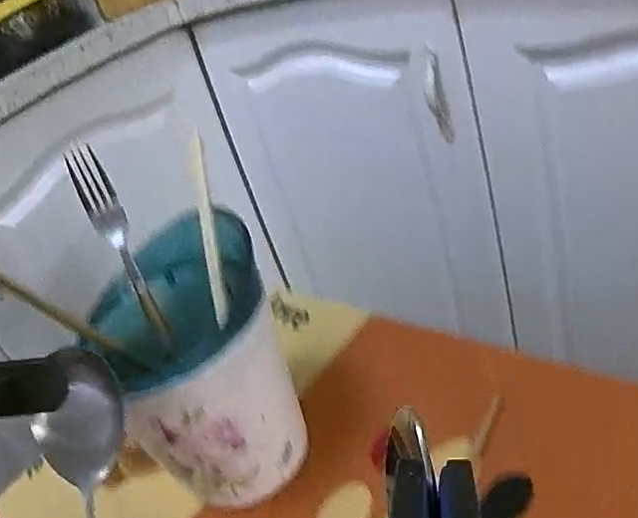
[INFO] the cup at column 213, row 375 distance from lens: 299 millimeters
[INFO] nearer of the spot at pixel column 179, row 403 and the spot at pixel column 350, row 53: the spot at pixel column 179, row 403
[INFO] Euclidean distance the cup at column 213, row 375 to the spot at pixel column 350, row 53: 512 millimeters
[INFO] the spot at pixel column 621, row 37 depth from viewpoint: 474 millimeters
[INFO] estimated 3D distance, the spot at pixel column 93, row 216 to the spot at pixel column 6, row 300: 467 millimeters
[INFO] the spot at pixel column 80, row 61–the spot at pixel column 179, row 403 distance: 613 millimeters
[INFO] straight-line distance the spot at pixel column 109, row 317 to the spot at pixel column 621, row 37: 470 millimeters
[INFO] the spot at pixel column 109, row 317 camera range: 367 millimeters
